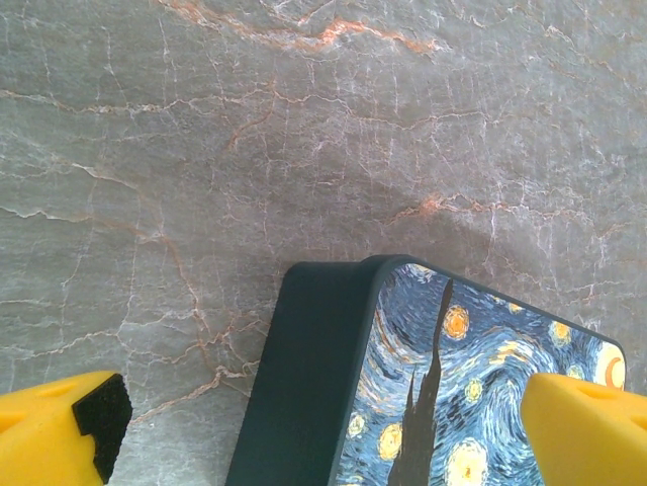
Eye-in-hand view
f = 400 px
Operator: How far is the starry night box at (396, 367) from the end of the gripper fingers?
Robot: 4 centimeters
